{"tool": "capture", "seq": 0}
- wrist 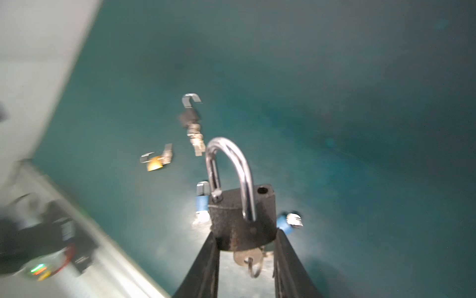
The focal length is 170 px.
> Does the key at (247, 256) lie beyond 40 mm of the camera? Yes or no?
Yes
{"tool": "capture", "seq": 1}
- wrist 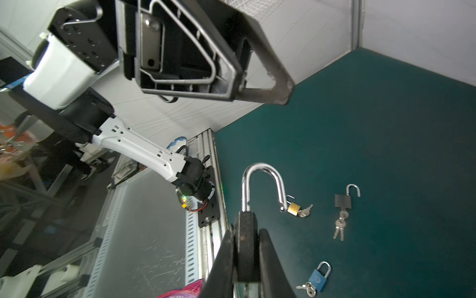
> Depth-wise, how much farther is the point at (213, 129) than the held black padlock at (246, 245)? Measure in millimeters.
727 mm
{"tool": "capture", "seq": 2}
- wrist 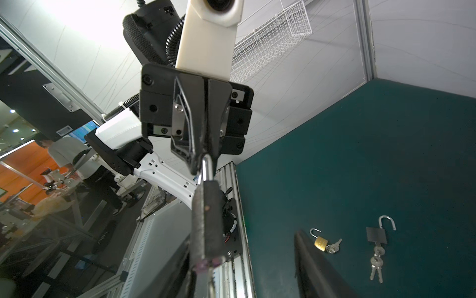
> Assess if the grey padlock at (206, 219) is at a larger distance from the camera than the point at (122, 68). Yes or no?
No
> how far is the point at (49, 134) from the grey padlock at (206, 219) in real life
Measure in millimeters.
874 mm
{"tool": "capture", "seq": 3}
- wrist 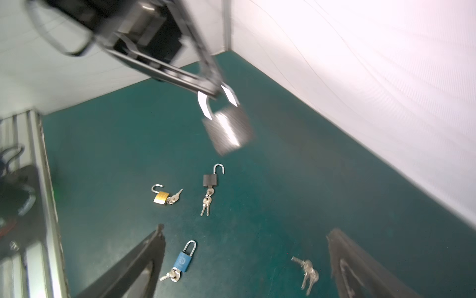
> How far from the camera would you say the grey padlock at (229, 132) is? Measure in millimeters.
121 mm
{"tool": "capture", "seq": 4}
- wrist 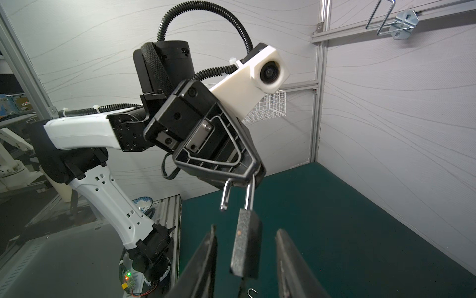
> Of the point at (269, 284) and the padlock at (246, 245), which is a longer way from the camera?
The point at (269, 284)
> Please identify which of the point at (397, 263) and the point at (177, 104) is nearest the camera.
The point at (177, 104)
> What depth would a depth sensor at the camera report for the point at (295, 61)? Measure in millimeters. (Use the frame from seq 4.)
738 mm
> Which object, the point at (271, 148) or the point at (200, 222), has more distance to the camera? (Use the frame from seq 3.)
The point at (271, 148)
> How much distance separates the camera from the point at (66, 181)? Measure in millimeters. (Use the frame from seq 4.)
333 mm
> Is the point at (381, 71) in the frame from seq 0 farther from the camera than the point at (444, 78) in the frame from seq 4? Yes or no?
No
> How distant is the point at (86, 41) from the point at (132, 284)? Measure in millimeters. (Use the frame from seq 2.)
786 mm
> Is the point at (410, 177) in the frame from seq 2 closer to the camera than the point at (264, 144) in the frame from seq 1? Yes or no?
Yes
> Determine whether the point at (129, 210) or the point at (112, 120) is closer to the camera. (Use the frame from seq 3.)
The point at (129, 210)
